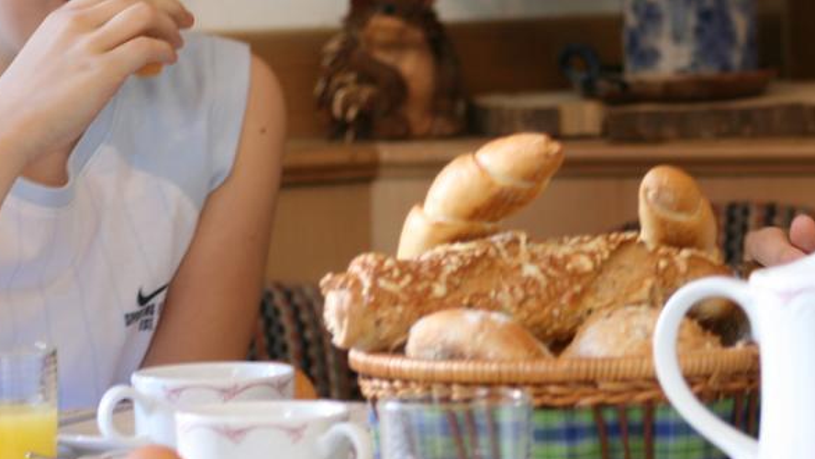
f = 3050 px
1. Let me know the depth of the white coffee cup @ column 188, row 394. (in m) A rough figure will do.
1.53 m.
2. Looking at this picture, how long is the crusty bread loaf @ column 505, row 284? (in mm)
191 mm.
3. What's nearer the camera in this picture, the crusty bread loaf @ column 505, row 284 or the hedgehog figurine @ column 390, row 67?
The crusty bread loaf.
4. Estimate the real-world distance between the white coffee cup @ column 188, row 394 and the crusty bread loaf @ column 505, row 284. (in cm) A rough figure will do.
19 cm.
